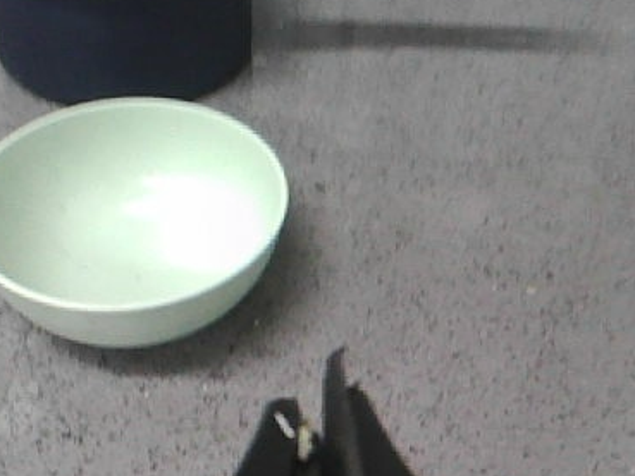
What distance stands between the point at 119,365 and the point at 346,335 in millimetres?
100

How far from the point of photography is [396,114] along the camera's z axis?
50.2 cm

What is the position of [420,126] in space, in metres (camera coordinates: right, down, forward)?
(0.060, -0.065, 0.495)

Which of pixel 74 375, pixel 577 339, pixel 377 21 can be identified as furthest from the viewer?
pixel 377 21

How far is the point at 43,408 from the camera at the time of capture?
0.342 metres

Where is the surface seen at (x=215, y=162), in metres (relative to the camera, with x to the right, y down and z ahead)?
(-0.049, -0.037, 0.408)

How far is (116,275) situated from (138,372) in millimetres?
56

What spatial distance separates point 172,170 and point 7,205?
3.19 inches

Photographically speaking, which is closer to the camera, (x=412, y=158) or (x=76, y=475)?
(x=76, y=475)

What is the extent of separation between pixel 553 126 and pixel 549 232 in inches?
3.73

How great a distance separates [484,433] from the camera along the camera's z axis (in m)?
0.346

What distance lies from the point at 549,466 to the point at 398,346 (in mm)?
80

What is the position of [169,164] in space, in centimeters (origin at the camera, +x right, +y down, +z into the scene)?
(-7.3, -3.6, 41.5)

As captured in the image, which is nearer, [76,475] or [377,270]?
[76,475]

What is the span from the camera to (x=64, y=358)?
1.185 ft

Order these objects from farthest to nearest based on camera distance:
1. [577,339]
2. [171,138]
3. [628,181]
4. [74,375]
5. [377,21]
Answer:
[377,21] > [628,181] > [171,138] > [577,339] > [74,375]

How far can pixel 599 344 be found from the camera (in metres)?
0.383

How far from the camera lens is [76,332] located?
32.5cm

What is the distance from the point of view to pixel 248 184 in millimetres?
394

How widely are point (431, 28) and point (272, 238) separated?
292 millimetres

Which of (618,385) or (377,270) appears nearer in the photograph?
(618,385)

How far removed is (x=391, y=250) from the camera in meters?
0.420

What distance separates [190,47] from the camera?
1.548 feet
